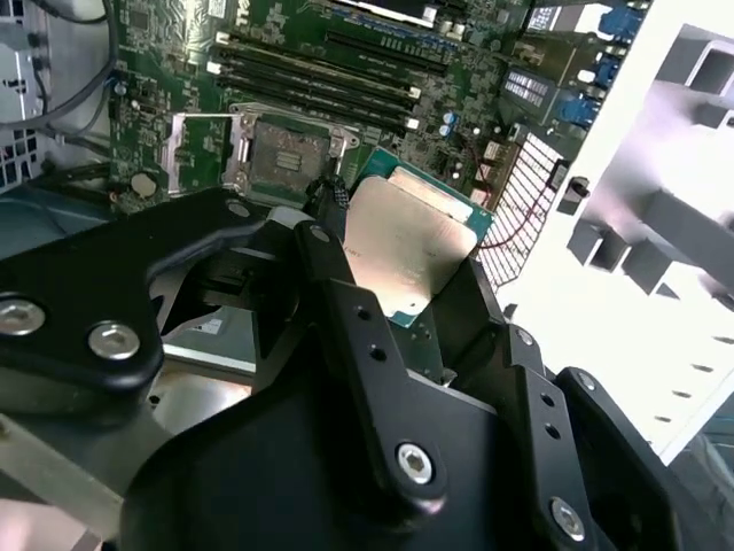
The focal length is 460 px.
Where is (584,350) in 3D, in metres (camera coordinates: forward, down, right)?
(0.479, 0.083, 0.232)

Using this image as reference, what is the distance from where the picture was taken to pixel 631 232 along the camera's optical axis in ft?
1.338

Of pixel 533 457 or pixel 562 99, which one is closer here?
pixel 533 457

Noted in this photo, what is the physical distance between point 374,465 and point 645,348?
511 mm

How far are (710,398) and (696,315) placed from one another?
0.414 ft

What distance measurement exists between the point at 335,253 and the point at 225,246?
0.084ft

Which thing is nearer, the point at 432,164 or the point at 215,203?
the point at 215,203

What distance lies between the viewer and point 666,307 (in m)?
0.450

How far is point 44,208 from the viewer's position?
38.1 cm

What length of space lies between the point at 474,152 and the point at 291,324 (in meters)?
0.297

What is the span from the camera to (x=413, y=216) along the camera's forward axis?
14.4 centimetres

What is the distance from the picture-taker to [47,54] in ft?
1.143

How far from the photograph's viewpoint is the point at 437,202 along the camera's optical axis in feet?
0.468

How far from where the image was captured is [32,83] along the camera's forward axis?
0.902 feet

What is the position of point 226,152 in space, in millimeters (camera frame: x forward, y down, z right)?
(366, -97, -112)

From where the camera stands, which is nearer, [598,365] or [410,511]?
[410,511]

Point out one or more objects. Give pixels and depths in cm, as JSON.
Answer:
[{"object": "cpu", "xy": [401, 246], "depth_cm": 15.0}]

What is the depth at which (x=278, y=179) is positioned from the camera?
374 millimetres
